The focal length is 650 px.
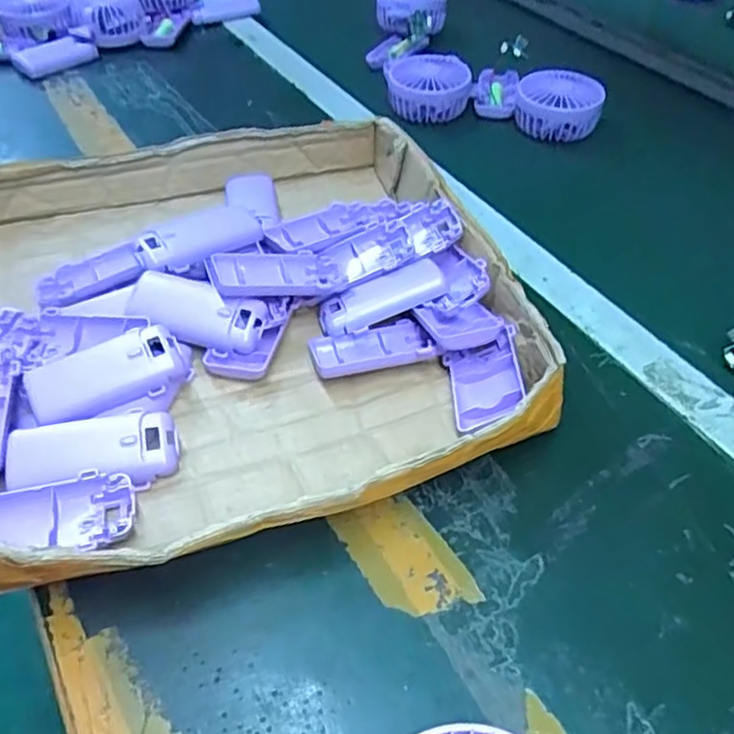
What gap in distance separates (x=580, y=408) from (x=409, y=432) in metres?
0.122

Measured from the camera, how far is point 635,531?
382mm

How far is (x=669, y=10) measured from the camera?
108.3cm

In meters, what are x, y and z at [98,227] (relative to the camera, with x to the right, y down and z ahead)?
(-0.231, -0.120, 0.561)

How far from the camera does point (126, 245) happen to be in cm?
50.9

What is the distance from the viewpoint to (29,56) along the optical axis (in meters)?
0.806

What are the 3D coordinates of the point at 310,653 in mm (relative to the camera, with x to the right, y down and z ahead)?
(-29, 146, 332)

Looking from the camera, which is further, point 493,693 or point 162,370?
point 162,370

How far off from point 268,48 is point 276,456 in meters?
0.669

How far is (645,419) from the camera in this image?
436 mm

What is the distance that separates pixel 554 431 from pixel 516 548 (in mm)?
90

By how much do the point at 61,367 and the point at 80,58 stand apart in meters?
0.596

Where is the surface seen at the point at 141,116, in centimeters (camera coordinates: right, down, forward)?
(-26.6, -29.5, 76.6)

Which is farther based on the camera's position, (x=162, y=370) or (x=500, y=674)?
(x=162, y=370)

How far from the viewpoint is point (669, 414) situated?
1.444ft

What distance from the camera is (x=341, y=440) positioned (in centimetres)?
41.0

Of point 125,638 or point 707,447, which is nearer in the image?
point 125,638

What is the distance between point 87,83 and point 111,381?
55.7cm

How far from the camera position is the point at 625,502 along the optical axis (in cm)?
39.6

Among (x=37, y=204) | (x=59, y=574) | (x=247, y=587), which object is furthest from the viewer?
(x=37, y=204)

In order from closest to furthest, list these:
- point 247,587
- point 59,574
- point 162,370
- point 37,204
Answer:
1. point 59,574
2. point 247,587
3. point 162,370
4. point 37,204

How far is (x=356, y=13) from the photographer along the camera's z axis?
131.5cm

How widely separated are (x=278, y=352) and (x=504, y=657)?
0.244 m
